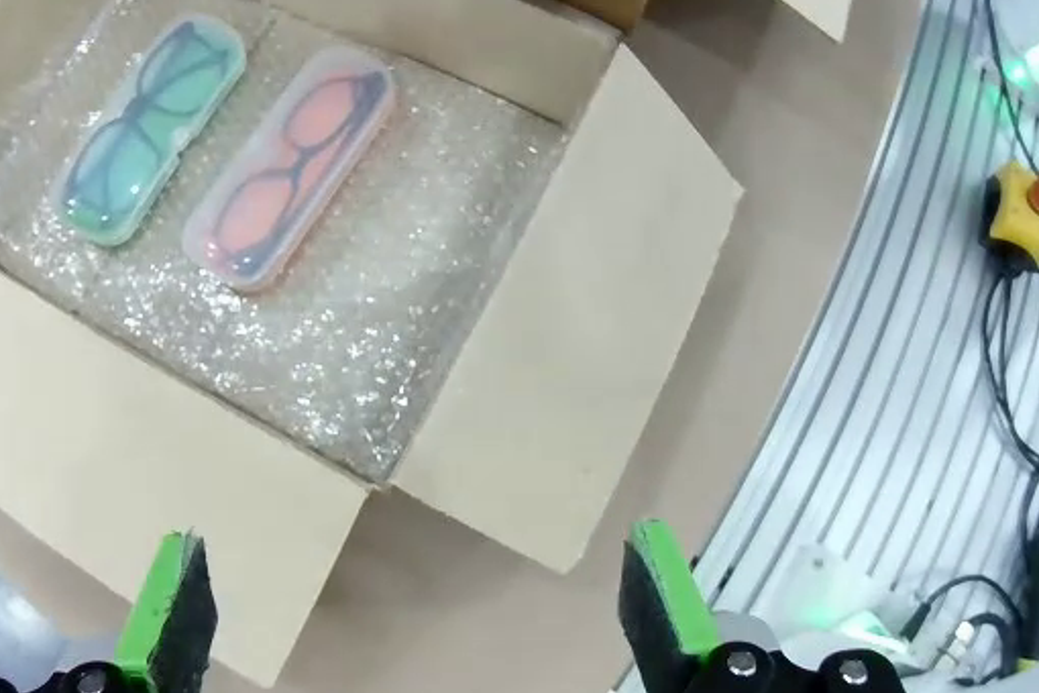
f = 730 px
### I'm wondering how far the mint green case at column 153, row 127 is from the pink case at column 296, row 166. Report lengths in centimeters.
9.4

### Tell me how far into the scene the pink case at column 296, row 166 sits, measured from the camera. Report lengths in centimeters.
44.6

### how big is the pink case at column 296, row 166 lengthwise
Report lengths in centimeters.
16.8

